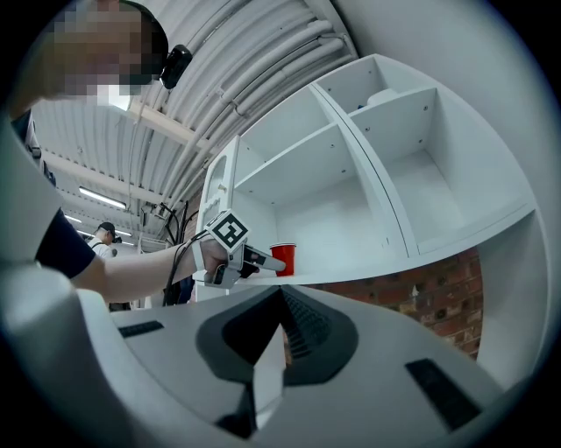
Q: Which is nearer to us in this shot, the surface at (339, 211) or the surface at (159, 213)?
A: surface at (339, 211)
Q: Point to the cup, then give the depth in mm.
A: (284, 257), 328 mm
